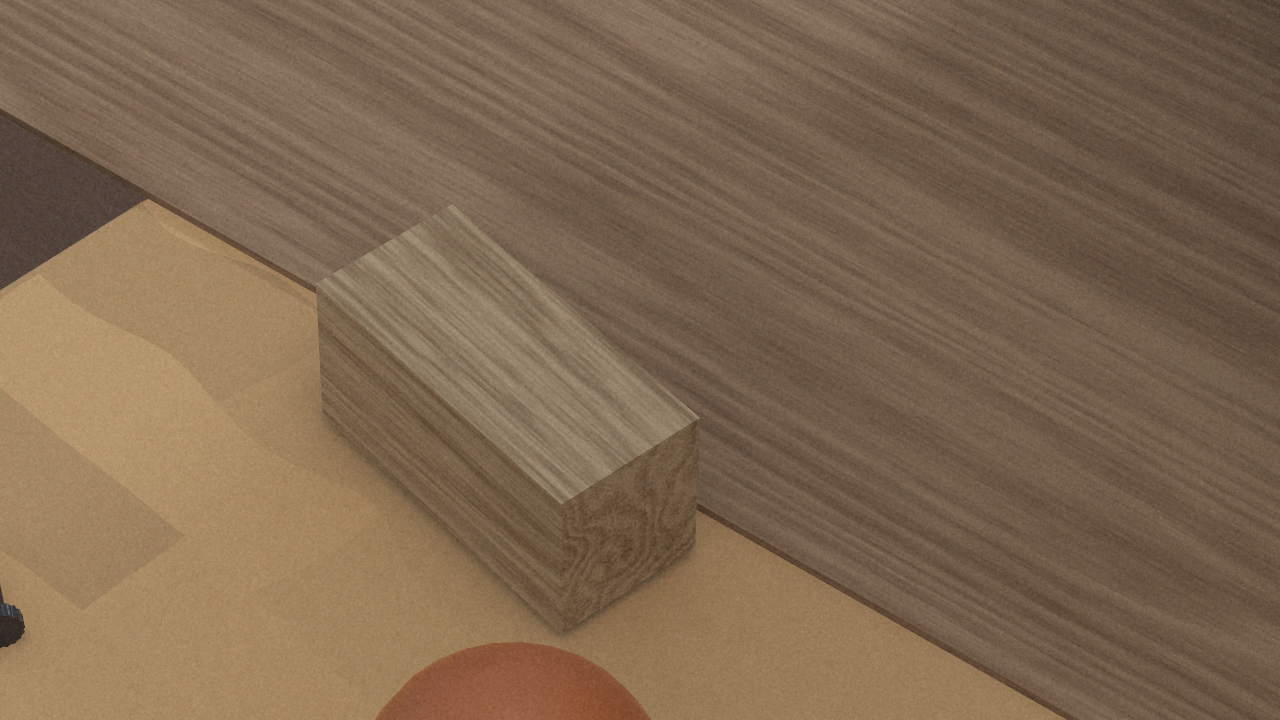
A straight line from the point at (36, 58) to the block @ (508, 417) would be 6.8 inches long.
Relative to the camera, the block @ (508, 417) sits at a depth of 34.6 inches.
Of the point at (36, 58) and the point at (429, 708), the one farther from the camera is the point at (36, 58).
The distance between the camera and the point at (327, 363) comes out to 36.0 inches.
The distance from the camera to the point at (1218, 72) is 39.3 inches.
The point at (421, 383) is at a depth of 34.9 inches.
Looking through the camera, the point at (873, 8) is about 39.8 inches away.
The depth of the point at (1154, 161) is 38.6 inches.
